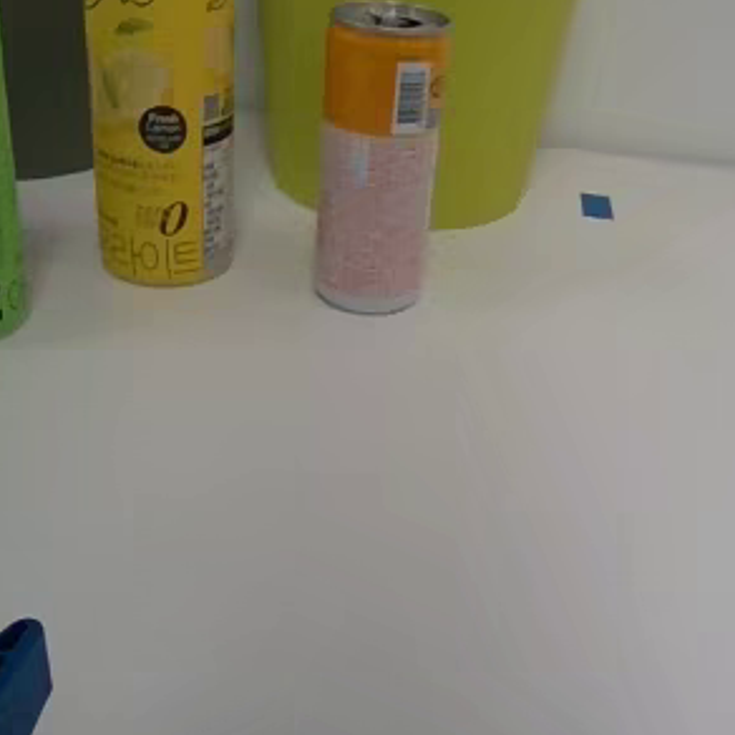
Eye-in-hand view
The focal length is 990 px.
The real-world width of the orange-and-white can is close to 2.0 inches.
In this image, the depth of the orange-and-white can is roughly 16.7 inches.
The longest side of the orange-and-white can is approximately 5.6 inches.
